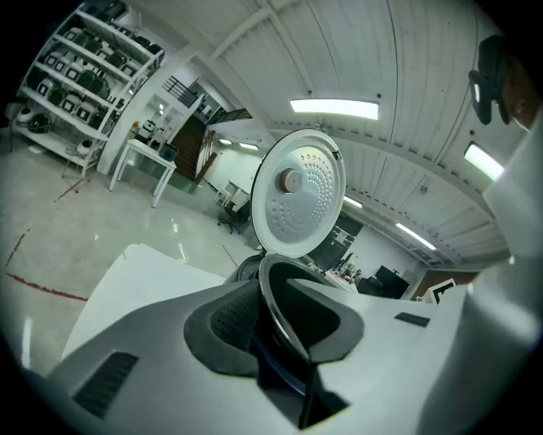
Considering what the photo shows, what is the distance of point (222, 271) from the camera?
1.557m

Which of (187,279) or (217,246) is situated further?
(217,246)

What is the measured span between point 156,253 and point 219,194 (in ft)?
11.986

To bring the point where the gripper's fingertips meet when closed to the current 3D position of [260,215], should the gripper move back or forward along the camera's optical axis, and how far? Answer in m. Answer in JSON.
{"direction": "forward", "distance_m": 0.086}

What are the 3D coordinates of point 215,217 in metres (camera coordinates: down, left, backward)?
(0.017, 1.449, -3.144)

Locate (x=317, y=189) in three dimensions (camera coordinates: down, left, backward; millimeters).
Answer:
(-62, -100, -269)

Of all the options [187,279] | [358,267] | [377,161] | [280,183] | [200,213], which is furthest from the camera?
[358,267]

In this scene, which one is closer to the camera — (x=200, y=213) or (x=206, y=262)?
(x=206, y=262)

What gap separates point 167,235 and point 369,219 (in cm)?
535.5

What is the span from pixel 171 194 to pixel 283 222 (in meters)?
2.924

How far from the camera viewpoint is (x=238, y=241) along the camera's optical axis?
9.096 feet

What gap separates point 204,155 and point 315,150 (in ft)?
16.407

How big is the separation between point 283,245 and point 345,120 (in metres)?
2.357

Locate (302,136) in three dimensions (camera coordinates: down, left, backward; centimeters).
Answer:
(-13.2, -4.9, -18.6)

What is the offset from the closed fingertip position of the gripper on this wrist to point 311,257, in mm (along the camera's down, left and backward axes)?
(1428, -1464, -4440)

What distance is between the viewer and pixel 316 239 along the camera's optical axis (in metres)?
0.323

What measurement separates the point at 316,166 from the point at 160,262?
1.509 ft

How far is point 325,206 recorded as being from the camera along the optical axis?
308 millimetres

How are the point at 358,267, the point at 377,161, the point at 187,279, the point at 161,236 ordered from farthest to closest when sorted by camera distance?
the point at 358,267
the point at 377,161
the point at 161,236
the point at 187,279

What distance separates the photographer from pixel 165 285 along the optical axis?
236 millimetres

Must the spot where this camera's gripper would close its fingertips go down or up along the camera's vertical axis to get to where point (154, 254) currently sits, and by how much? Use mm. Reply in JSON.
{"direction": "down", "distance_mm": 52}

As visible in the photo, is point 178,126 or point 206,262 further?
point 178,126

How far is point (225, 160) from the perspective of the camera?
4837 millimetres

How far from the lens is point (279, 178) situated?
0.205 m

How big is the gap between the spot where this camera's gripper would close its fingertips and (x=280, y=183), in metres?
0.148

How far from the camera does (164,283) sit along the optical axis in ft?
0.778

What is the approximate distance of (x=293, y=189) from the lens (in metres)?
0.218
